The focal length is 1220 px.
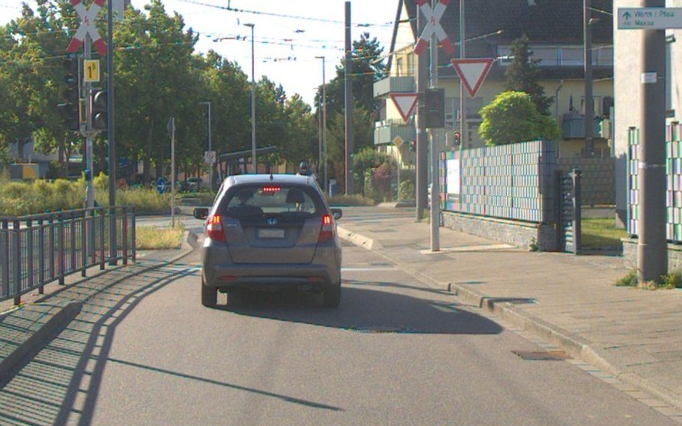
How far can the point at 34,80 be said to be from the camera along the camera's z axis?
236 ft

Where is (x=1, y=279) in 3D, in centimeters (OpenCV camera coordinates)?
(-351, 66, 1237)

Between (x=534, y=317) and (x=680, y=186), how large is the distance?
158 inches

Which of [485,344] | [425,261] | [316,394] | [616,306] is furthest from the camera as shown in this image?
[425,261]

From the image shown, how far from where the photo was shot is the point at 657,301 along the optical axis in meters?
13.5

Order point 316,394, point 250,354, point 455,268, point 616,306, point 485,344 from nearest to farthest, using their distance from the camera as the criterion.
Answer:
point 316,394 → point 250,354 → point 485,344 → point 616,306 → point 455,268

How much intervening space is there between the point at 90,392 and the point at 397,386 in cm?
229

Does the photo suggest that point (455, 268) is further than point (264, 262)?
Yes

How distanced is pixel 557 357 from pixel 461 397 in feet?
7.43

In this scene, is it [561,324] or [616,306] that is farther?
[616,306]

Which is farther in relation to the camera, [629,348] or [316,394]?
[629,348]

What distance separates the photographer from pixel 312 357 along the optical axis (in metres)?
10.6

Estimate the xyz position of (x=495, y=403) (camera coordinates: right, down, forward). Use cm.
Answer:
(106, 125, 852)

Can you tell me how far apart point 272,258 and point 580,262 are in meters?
7.18

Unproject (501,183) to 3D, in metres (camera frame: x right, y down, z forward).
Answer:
(3.31, -0.58, 25.36)

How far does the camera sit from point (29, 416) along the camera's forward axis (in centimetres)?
776

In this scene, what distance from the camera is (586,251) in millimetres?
21733

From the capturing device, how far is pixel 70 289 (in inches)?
629

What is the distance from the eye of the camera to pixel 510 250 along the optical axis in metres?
23.0

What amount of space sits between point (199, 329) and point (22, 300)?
269 cm

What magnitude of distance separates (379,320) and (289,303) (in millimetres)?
1921

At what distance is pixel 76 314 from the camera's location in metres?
13.4

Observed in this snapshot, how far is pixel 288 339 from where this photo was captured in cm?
1159
